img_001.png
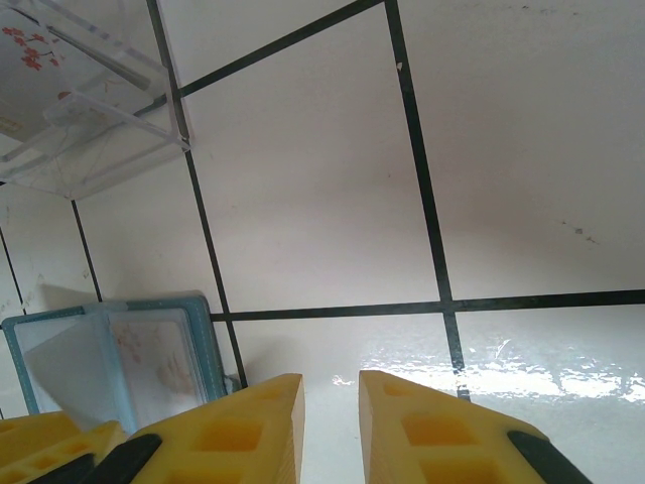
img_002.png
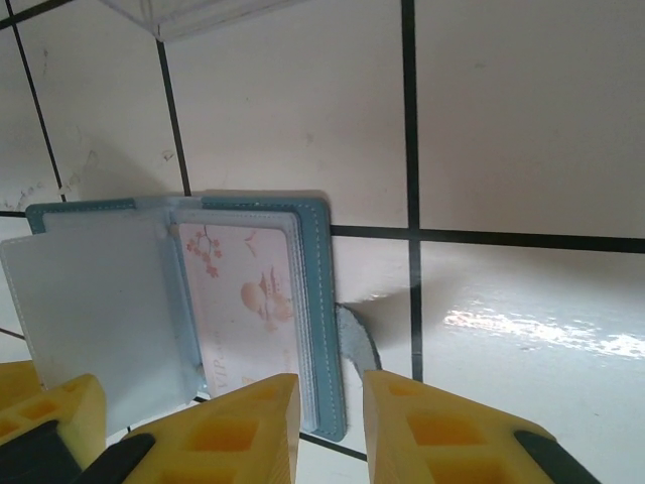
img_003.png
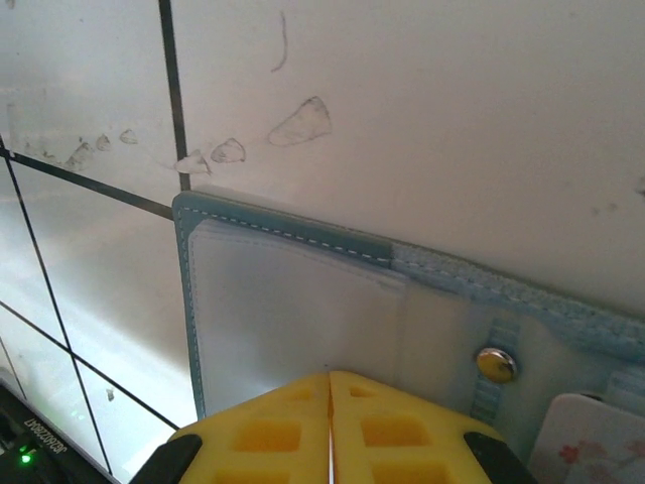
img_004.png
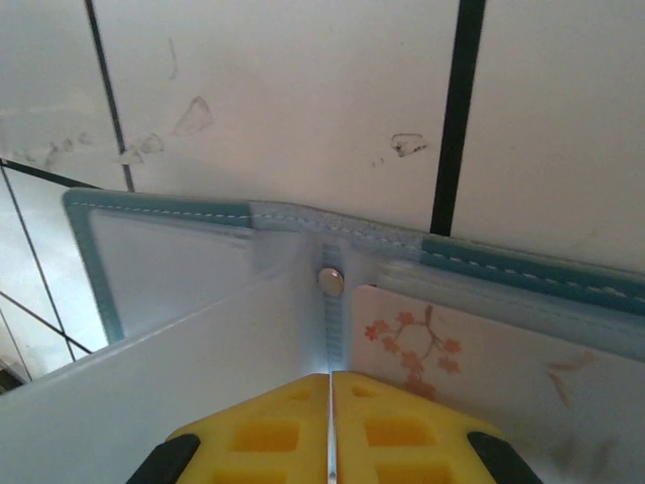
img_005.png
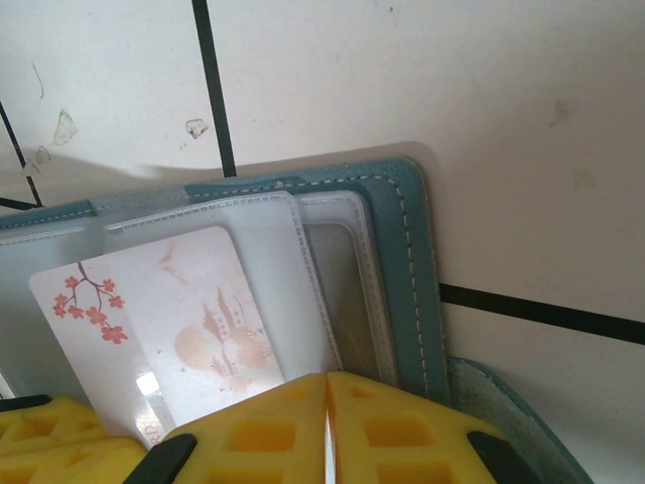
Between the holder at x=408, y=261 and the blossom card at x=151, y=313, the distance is 0.065 metres.
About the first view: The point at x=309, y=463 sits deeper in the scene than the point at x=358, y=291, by 0.029 metres.
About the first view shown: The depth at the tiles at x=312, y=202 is 0.148 metres.
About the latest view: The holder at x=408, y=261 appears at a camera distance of 0.072 metres.
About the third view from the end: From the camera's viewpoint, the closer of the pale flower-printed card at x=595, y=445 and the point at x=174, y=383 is the pale flower-printed card at x=595, y=445.
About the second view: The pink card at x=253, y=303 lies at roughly 0.161 metres from the camera.
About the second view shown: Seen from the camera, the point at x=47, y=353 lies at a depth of 0.147 metres.
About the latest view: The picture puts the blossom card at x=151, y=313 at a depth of 0.098 metres.
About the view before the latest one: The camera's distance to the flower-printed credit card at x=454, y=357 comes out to 0.073 metres.
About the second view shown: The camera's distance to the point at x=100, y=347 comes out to 0.158 metres.
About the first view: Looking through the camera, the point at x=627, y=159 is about 0.100 metres away.
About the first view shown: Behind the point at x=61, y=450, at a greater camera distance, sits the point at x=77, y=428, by 0.039 metres.
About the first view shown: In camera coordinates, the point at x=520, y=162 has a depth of 0.112 metres.
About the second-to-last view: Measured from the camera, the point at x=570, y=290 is 0.063 metres away.
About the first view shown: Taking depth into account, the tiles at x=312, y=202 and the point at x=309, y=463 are 0.115 metres apart.
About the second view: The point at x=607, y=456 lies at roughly 0.119 metres from the camera.
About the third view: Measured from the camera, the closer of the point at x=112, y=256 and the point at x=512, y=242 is the point at x=512, y=242.
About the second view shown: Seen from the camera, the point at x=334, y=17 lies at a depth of 0.120 metres.
